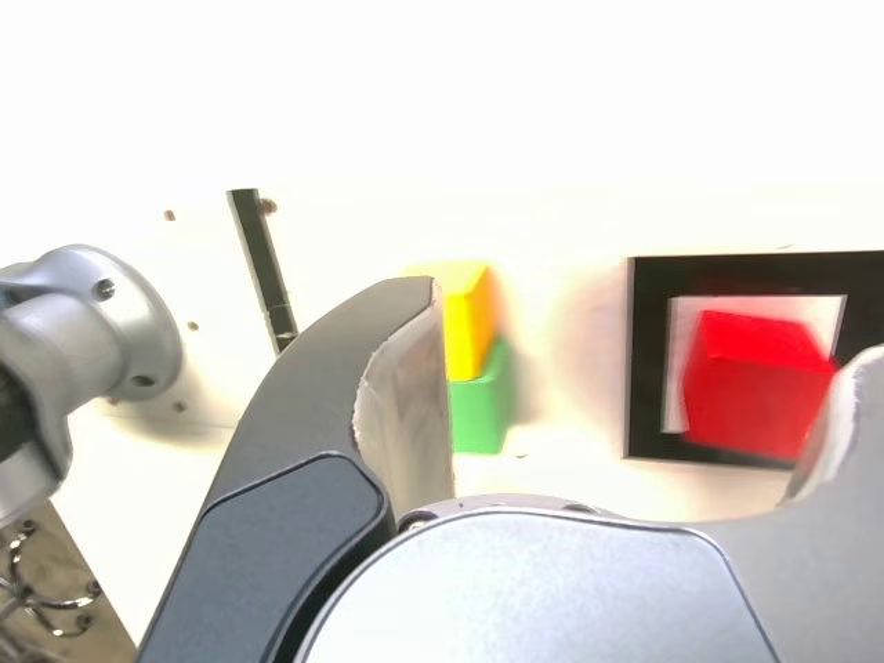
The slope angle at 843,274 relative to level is 1°.
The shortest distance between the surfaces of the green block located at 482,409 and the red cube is 7.3 cm.
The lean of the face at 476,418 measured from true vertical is 82°.
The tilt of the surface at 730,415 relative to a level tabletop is 6°.
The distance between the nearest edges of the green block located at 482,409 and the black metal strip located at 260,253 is 10.2 cm.
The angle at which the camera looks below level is 58°.
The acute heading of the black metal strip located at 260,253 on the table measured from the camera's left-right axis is 81°.
